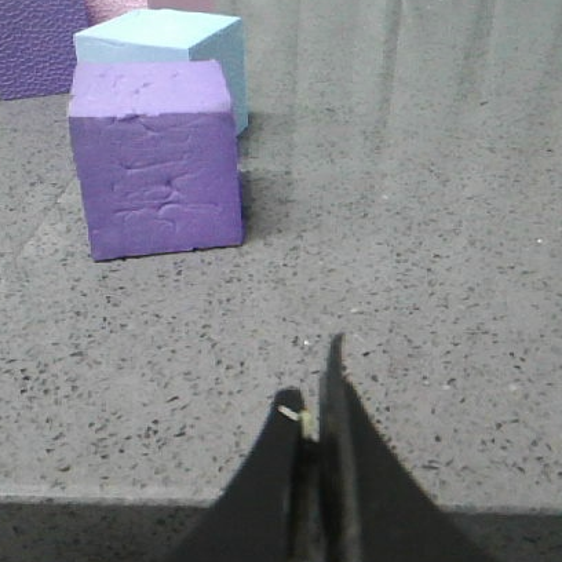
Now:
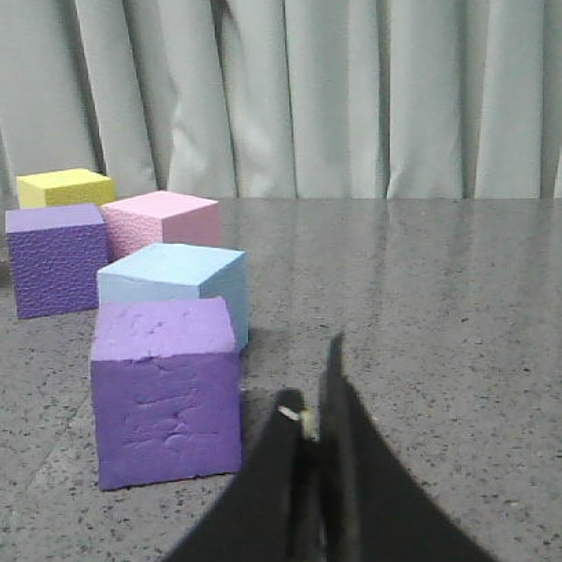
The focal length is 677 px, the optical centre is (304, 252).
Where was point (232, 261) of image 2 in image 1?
[226, 26]
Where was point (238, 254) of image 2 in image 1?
[234, 19]
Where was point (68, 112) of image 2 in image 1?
out of view
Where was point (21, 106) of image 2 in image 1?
out of view
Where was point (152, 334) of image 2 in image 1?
[137, 93]
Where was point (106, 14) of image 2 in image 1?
out of view
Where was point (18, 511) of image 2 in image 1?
[7, 280]
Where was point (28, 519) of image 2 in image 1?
[17, 287]
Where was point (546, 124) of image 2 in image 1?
out of view
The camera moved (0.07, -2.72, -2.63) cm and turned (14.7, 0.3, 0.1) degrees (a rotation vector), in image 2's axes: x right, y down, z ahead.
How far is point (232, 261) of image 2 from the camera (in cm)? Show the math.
Same point in image 1: (226, 26)
Lens distortion: small
With the camera's turn undone = (226, 26) rotated by (-14.7, -0.3, -0.1) degrees = (226, 208)
Disparity in y = 208 - 261 = -53 px
Pixels from centre = 208 - 252 = -44 px
Depth = (focal length * move down - pixels from centre * move ahead) / disparity = (677 * (-2.72) - (-44) * (-2.63)) / (-53) = (-1841.44 - 115.72) / (-53) = -1957.16 / (-53) = 36.9 cm
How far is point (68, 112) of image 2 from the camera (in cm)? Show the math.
Same point in image 1: out of view, so can't triangulate
Depth ~ 74.8 cm
